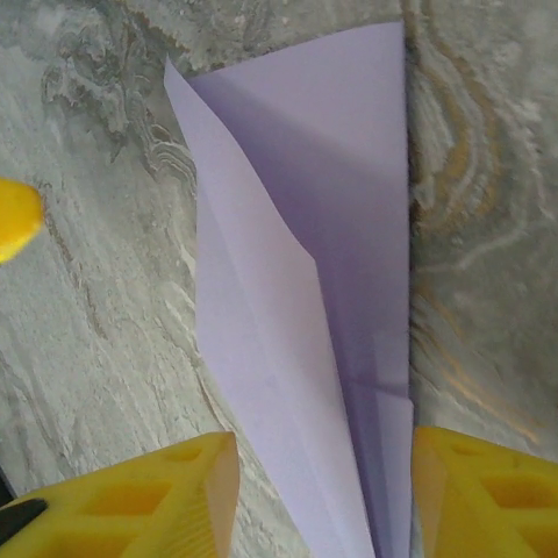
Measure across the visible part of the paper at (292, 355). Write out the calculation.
True size: about 16.3 cm
Edges: (284, 50), (298, 527)
Apparent size = sqrt((298 - 284)^2 + (527 - 50)^2) = 477 px
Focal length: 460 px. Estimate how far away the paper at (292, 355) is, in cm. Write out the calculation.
Distance from the camera = focal length * true size / apparent size = 460 * 16.3 / 477 = 15.7 cm
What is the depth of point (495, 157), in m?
0.112
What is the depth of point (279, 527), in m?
0.162
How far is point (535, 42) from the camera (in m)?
0.105
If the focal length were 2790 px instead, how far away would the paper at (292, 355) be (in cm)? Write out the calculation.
Distance from the camera = focal length * true size / apparent size = 2790 * 16.3 / 477 = 95.3 cm
